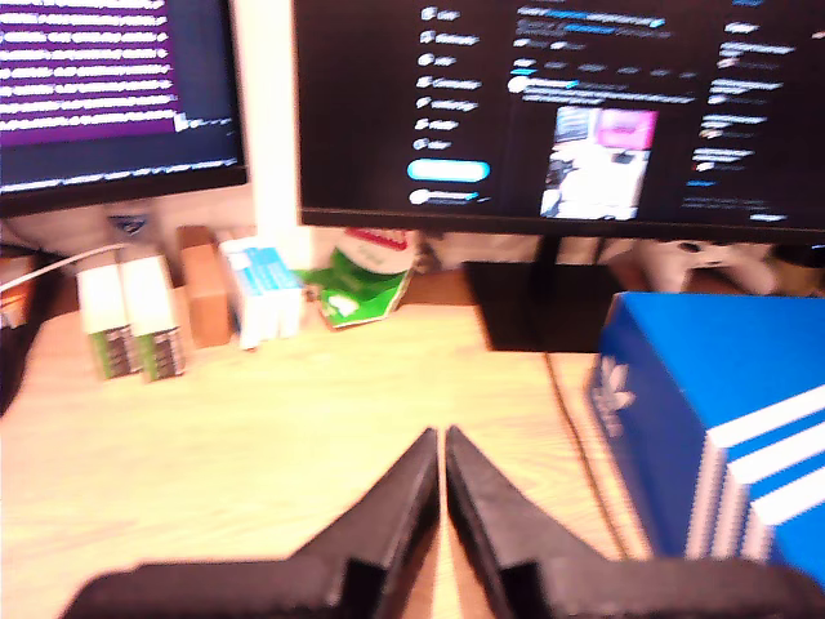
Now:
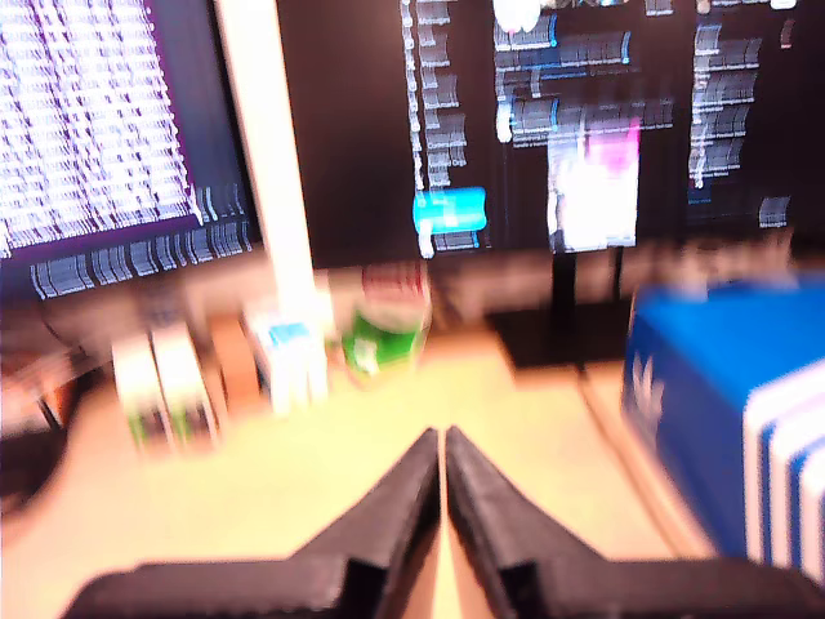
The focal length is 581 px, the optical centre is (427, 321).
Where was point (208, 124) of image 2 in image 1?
[196, 27]
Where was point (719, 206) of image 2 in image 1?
[717, 193]
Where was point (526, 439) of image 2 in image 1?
[491, 405]
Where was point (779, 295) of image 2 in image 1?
[759, 301]
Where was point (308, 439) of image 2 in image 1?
[275, 378]
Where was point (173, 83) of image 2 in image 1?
out of view
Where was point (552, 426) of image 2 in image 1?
[517, 394]
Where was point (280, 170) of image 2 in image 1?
[270, 87]
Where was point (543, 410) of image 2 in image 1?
[511, 377]
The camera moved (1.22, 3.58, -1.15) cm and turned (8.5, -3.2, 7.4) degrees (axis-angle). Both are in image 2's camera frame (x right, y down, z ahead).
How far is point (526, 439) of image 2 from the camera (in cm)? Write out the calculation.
Same point in image 1: (491, 405)
Lens distortion: small
Without the rotation = (491, 405) rotated by (-8.5, 3.2, -7.4) degrees = (543, 485)
Disparity in y = 485 - 439 = 46 px
Pixels from centre = 485 - 321 = 164 px
Depth = (focal length * move down - pixels from centre * move ahead) / disparity = (581 * 3.58 - 164 * (-1.15)) / 46 = (2079.98 - (-188.6)) / 46 = 2268.58 / 46 = 49.3 cm
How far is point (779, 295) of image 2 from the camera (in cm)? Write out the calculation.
Same point in image 1: (759, 301)
Lens distortion: small
Without the rotation = (759, 301) rotated by (-8.5, 3.2, -7.4) degrees = (804, 342)
Disparity in y = 342 - 295 = 47 px
Pixels from centre = 342 - 321 = 21 px
Depth = (focal length * move down - pixels from centre * move ahead) / disparity = (581 * 3.58 - 21 * (-1.15)) / 47 = (2079.98 - (-24.15)) / 47 = 2104.13 / 47 = 44.8 cm
